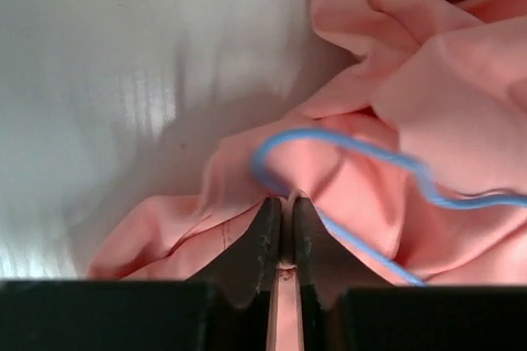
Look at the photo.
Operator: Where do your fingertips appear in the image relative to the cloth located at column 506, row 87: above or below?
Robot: below
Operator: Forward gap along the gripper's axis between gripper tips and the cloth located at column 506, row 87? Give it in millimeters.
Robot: 34
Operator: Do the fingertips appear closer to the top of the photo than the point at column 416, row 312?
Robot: yes
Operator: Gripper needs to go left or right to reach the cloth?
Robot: right
